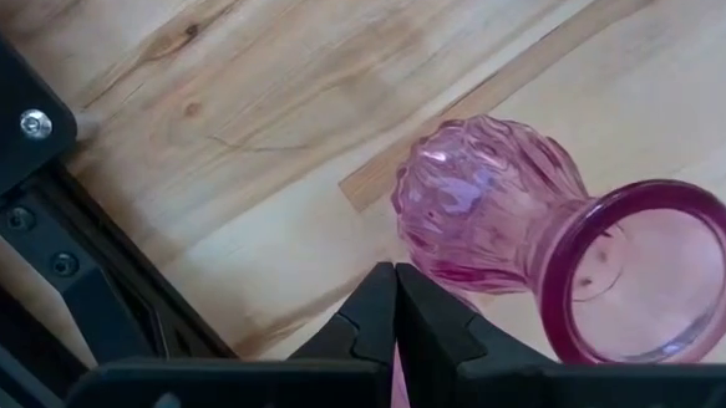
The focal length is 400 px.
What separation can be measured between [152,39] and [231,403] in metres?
0.158

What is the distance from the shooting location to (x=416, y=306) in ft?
0.255

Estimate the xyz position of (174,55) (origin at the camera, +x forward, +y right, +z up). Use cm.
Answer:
(15.5, -7.2, 5.7)

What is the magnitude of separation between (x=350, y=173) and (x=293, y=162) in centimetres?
2.4

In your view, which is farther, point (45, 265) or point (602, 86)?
point (602, 86)

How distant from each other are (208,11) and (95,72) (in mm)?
49

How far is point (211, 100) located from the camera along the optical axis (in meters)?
0.159

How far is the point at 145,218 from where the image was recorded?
0.166 metres

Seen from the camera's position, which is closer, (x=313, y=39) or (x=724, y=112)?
(x=313, y=39)

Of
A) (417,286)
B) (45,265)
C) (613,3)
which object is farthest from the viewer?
(613,3)

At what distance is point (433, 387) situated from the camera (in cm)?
6.9

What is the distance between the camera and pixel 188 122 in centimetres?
16.0

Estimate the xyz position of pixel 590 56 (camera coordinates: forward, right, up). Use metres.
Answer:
(0.170, 0.096, 0.062)

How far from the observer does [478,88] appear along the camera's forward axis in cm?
16.9

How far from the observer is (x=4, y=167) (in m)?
0.132

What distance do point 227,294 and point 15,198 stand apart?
83mm

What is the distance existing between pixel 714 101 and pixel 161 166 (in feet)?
0.792

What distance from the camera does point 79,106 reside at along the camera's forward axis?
155 mm

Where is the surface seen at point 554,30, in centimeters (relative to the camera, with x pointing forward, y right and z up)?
(16.6, 7.9, 7.2)

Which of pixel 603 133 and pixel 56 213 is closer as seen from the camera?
pixel 56 213

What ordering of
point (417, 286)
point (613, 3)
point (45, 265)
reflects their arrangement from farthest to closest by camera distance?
point (613, 3)
point (45, 265)
point (417, 286)

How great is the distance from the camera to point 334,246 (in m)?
0.177
